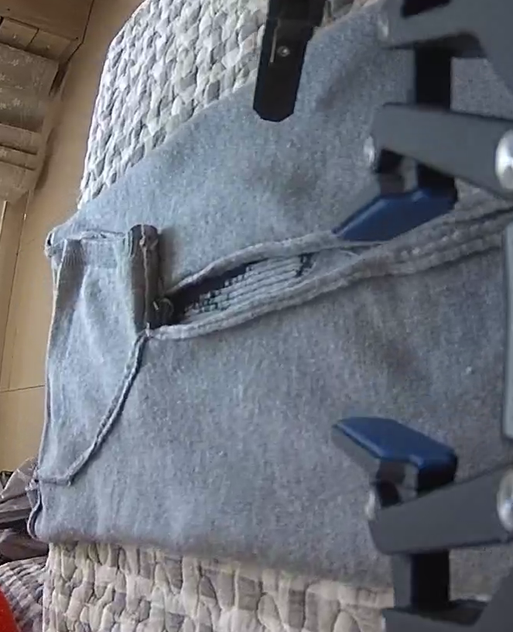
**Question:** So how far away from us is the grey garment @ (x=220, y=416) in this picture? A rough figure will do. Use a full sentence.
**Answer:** The range from the camera to the grey garment @ (x=220, y=416) is 26 cm.

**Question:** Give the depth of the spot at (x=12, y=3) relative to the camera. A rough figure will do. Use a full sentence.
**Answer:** Along the camera's viewing axis, the spot at (x=12, y=3) is 207 cm out.

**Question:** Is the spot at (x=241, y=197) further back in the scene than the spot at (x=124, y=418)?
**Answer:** No.

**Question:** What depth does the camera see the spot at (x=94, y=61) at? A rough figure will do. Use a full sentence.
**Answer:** Relative to the camera, the spot at (x=94, y=61) sits at a depth of 207 cm.

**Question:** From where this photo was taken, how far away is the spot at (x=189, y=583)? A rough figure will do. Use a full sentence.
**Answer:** The z-distance from the camera to the spot at (x=189, y=583) is 28 cm.

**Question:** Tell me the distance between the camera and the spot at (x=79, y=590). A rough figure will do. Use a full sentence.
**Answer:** The estimated depth of the spot at (x=79, y=590) from the camera is 37 cm.

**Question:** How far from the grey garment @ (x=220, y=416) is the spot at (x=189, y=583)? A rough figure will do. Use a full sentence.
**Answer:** Measured in 3D, the distance from the spot at (x=189, y=583) to the grey garment @ (x=220, y=416) is 10 cm.

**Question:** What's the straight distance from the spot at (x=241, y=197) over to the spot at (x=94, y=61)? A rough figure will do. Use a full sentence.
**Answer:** distance from the spot at (x=241, y=197) to the spot at (x=94, y=61) is roughly 213 cm

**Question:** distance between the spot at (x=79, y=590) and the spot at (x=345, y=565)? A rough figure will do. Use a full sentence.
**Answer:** A straight line from the spot at (x=79, y=590) to the spot at (x=345, y=565) would be 27 cm long.

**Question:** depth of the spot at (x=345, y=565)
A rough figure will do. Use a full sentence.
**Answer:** Looking through the camera, the spot at (x=345, y=565) is about 18 cm away.

